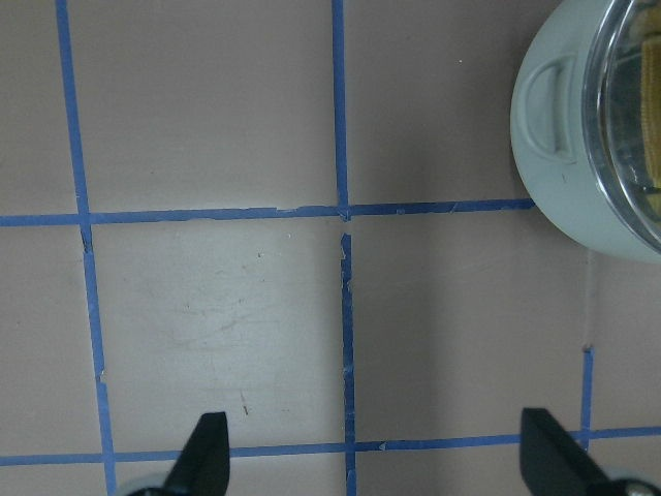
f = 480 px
Compute the up-down displacement of the pot at (x=564, y=156) from the gripper's pointing axis in the gripper's frame. (in mm)
102 up
how far forward along the gripper's pointing direction is the pot at (x=564, y=156) relative to the finger tips
(in mm) Just the number.
180
Which way should the end effector shift to line up with the pot at (x=564, y=156), left or right?
right
